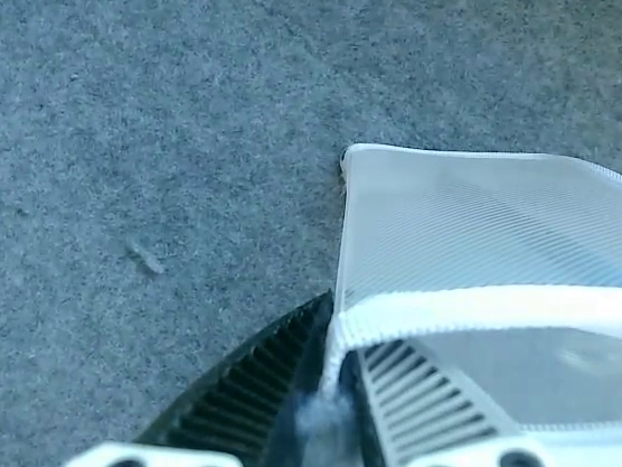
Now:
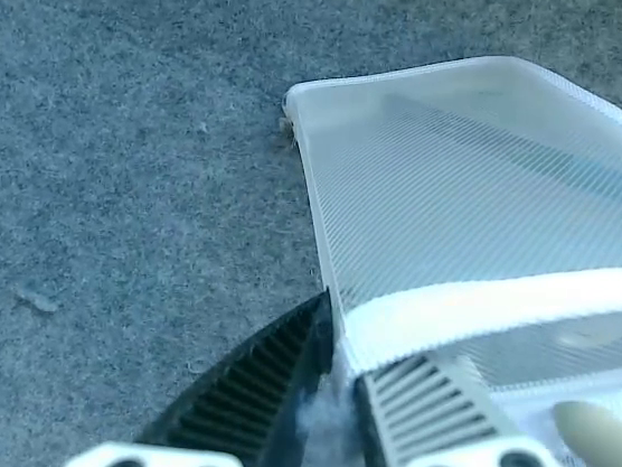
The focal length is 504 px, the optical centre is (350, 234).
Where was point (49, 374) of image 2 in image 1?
[136, 332]
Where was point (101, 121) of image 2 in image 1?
[257, 112]
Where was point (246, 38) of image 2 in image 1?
[413, 79]
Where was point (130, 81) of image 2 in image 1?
[295, 85]
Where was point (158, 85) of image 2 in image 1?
[320, 96]
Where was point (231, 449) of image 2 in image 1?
on the gripper
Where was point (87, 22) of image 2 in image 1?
[272, 20]
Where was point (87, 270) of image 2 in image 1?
[201, 244]
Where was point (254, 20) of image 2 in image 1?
[425, 65]
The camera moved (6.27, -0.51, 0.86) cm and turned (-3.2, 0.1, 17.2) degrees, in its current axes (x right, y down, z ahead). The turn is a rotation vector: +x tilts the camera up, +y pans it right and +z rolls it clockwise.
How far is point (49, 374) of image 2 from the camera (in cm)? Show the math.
Same point in image 1: (136, 332)
Lens distortion: small
Without the rotation = (136, 332) rotated by (3.2, -0.1, -17.2) degrees = (172, 362)
Disparity in x = 172 - 49 = 123 px
Pixels from centre = 172 - 350 = -178 px
Depth = (focal length * move right - pixels from centre * move ahead) / disparity = (504 * 6.27 - (-178) * 0.86) / 123 = (3160.08 - (-153.08)) / 123 = 3313.16 / 123 = 26.9 cm
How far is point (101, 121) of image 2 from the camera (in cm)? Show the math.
Same point in image 1: (257, 112)
Lens distortion: small
Without the rotation = (257, 112) rotated by (3.2, -0.1, -17.2) degrees = (218, 116)
Disparity in x = 218 - 101 = 117 px
Pixels from centre = 218 - 350 = -132 px
Depth = (focal length * move right - pixels from centre * move ahead) / disparity = (504 * 6.27 - (-132) * 0.86) / 117 = (3160.08 - (-113.52)) / 117 = 3273.6 / 117 = 28.0 cm
